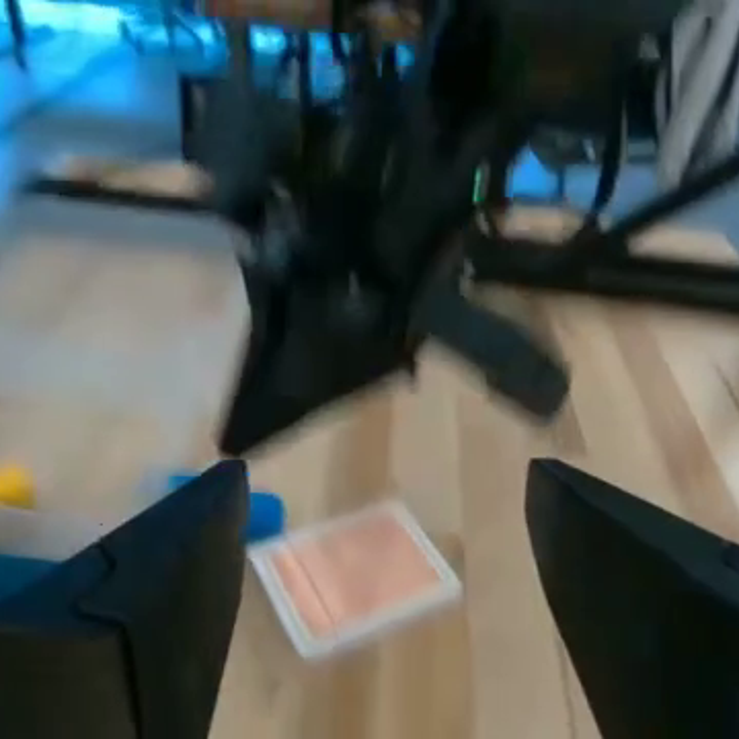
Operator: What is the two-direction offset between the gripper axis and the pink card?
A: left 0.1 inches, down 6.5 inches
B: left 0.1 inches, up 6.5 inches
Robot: A
